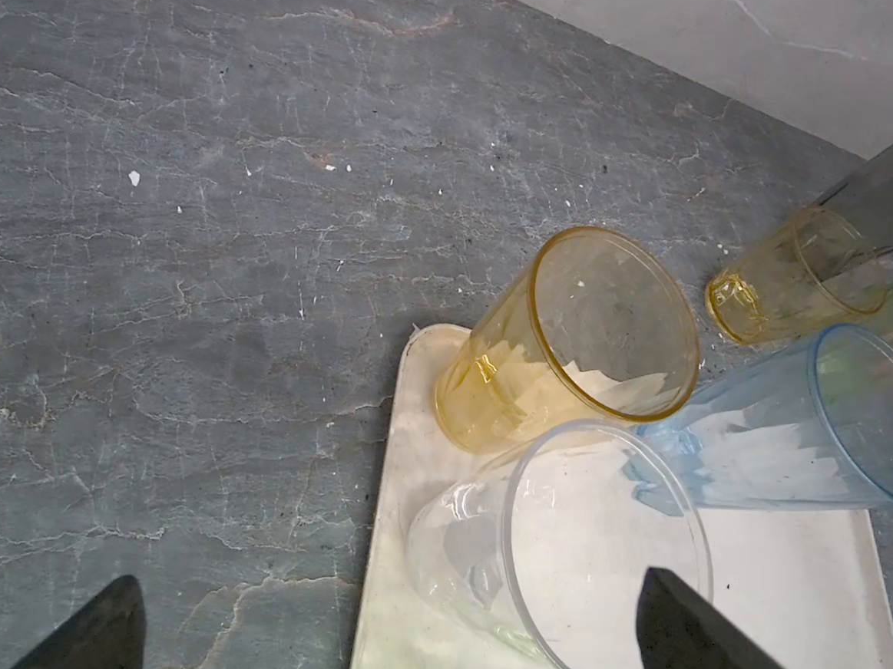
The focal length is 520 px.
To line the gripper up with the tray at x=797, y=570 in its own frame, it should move 0.285 m right and 0.225 m down.
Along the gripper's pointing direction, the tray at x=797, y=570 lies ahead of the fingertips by 0.187 m.
